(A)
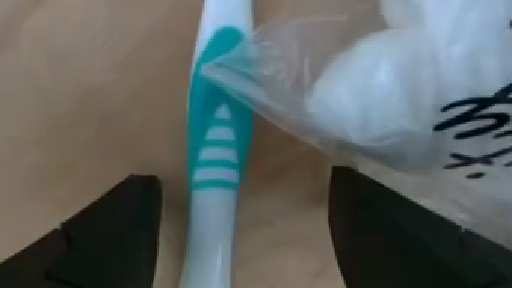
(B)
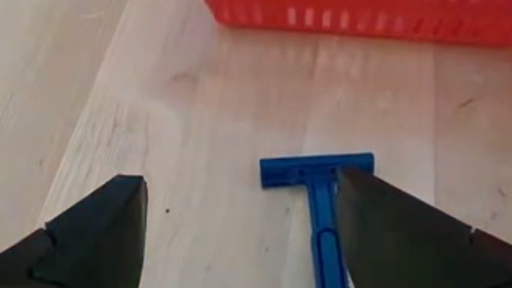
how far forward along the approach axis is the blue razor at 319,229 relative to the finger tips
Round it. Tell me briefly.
About 5 cm.
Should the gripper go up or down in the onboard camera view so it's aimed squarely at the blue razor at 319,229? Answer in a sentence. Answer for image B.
The gripper should go down.
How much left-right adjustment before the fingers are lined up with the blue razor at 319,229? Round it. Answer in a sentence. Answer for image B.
It comes to 3 cm right.
